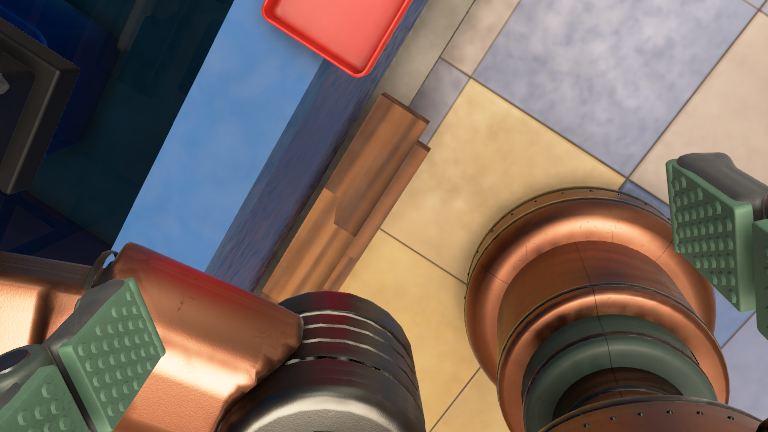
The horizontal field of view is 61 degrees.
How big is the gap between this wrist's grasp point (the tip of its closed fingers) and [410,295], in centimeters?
145.8

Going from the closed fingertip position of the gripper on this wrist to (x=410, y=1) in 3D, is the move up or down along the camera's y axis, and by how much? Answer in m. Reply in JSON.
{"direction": "up", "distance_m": 0.200}

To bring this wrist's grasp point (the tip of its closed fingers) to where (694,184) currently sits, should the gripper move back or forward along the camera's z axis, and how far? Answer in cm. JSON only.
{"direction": "back", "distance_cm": 2.7}

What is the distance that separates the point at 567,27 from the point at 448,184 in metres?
0.430

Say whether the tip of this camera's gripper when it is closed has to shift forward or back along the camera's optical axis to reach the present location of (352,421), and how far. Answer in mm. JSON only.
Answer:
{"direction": "forward", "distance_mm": 111}

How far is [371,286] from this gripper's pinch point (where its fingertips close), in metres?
1.466

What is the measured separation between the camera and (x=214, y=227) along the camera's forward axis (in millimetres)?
677

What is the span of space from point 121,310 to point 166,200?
539 mm

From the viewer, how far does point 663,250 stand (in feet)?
4.223

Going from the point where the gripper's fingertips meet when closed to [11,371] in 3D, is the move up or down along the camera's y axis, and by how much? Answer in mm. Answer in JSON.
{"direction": "down", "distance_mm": 20}

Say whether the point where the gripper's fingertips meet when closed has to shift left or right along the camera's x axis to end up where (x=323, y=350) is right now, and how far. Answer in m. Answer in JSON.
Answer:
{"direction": "left", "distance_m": 0.032}

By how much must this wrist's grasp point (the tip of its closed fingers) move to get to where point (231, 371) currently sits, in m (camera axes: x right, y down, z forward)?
(-0.071, 0.057, 0.117)

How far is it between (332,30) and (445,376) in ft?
4.025

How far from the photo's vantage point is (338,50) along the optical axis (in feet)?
1.978

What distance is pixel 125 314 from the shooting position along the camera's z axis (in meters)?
0.165

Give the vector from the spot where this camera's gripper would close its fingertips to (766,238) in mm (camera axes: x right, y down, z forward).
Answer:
(64, -8, -54)

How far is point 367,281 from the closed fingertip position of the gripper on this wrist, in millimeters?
1463

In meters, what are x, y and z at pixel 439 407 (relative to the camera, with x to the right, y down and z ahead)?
(0.144, 0.497, 1.687)

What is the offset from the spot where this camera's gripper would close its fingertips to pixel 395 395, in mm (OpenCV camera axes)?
(2, 69, 124)

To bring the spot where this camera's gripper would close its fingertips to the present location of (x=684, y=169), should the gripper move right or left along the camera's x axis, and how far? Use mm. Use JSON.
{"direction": "right", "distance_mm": 65}
